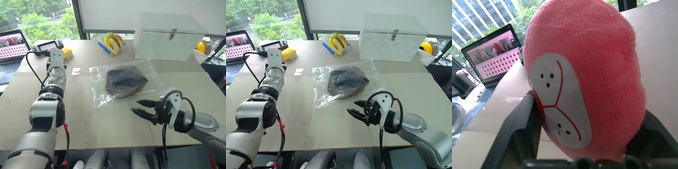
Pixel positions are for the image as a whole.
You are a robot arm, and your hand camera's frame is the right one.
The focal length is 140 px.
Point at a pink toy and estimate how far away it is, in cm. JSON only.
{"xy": [586, 78], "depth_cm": 5.6}
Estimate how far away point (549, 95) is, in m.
0.068
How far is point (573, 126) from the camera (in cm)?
6.7
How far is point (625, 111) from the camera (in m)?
0.056
